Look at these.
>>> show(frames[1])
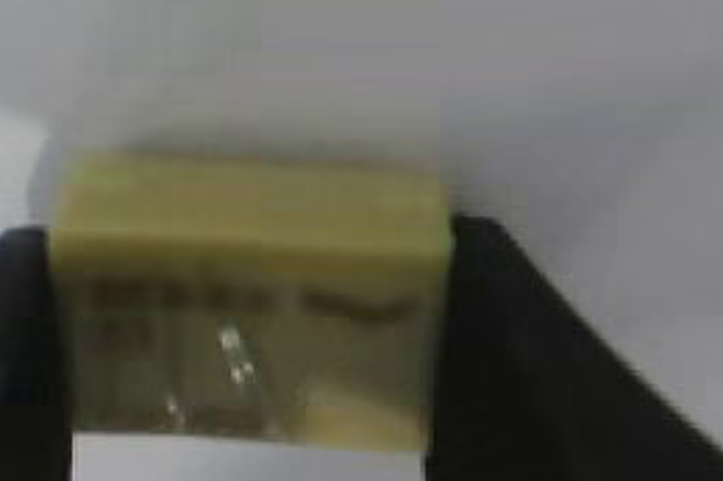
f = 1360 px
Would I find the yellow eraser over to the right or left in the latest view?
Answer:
left
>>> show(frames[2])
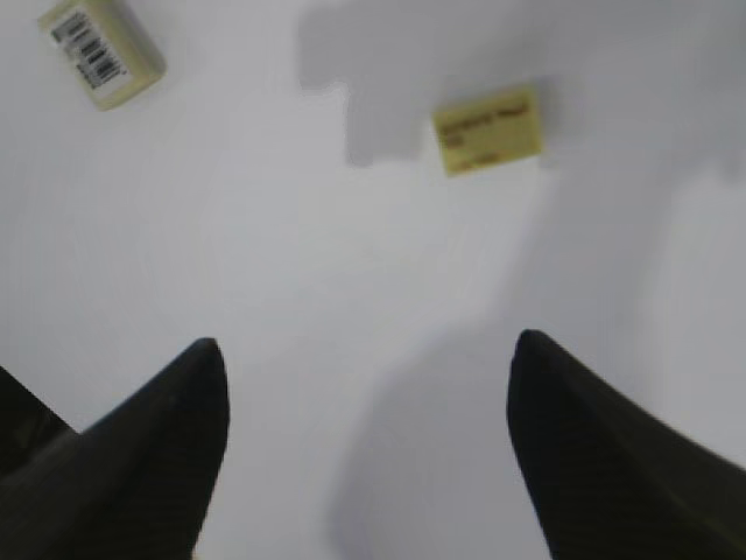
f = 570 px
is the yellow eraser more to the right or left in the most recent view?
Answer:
right
